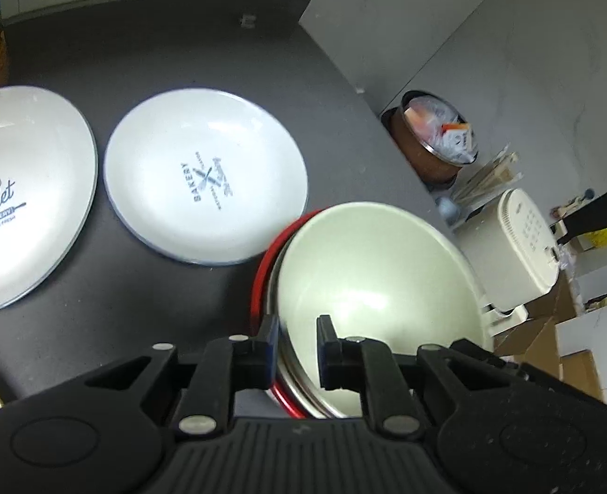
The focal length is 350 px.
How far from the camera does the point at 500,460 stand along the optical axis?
45 mm

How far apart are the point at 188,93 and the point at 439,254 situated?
0.248 meters

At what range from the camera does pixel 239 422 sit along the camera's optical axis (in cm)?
6.0

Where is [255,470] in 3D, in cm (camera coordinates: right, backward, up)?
(-0.8, -4.8, -3.6)

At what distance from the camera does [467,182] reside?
79.7 centimetres

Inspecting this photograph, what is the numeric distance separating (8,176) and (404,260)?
0.317 m

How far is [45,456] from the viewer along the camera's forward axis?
0.133 ft

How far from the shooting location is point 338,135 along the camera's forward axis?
1.276 ft

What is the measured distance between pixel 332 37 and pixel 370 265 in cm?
52.1

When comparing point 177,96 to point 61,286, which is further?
point 177,96

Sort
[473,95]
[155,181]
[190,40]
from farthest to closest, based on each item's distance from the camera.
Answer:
[473,95]
[190,40]
[155,181]

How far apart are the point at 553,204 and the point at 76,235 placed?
3.134ft

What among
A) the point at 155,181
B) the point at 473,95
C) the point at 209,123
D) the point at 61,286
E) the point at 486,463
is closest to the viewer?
the point at 486,463

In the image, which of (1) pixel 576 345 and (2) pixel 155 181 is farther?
(1) pixel 576 345

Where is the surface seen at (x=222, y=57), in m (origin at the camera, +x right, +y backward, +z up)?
(-0.095, -0.362, 0.223)

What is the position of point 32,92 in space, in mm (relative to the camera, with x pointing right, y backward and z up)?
(-230, -209, 131)

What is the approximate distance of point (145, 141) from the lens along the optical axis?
10.23 inches

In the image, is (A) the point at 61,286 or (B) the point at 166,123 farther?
(B) the point at 166,123

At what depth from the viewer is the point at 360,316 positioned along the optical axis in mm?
239

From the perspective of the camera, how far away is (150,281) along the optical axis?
0.790 ft

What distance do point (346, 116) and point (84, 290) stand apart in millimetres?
347

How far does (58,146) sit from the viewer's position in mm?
220

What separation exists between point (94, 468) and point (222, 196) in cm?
25.9
